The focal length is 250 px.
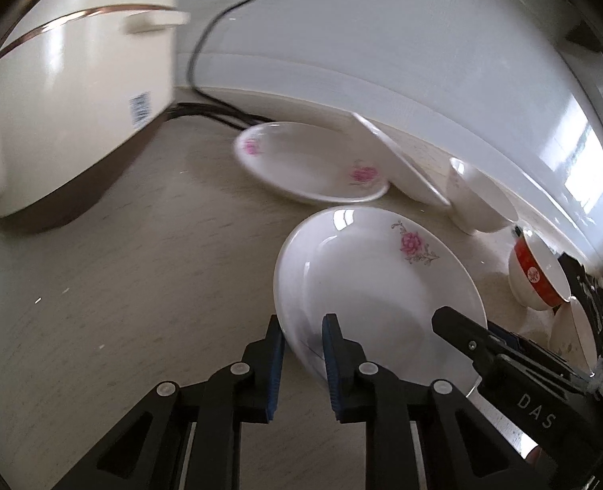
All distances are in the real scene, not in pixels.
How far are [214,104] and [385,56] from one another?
0.846 ft

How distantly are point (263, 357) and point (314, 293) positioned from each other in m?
0.066

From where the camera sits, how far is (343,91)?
0.307 meters

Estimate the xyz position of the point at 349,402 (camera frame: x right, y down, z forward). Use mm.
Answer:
(15, 47, 64)

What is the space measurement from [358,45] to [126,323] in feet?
1.290

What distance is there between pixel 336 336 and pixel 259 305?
0.060m

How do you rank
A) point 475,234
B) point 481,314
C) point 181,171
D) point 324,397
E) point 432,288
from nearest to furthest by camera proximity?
1. point 324,397
2. point 481,314
3. point 432,288
4. point 181,171
5. point 475,234

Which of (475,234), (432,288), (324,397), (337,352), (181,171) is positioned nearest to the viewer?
(337,352)

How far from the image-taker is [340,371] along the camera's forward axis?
7.5cm

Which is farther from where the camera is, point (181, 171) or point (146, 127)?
point (181, 171)

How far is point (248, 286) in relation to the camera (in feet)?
0.489

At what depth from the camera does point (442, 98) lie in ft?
0.961

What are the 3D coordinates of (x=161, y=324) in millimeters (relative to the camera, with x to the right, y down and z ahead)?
(-78, 44, 117)

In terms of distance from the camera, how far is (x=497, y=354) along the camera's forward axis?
9.0cm

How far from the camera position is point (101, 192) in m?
0.146

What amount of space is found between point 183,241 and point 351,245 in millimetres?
117

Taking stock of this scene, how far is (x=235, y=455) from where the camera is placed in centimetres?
4.3

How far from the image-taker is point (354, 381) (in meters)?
0.071

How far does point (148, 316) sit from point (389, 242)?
0.168 m

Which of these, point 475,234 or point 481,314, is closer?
point 481,314

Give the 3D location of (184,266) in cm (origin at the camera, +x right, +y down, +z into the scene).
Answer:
(-7.5, 1.3, 14.6)

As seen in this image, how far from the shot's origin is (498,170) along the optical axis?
359mm
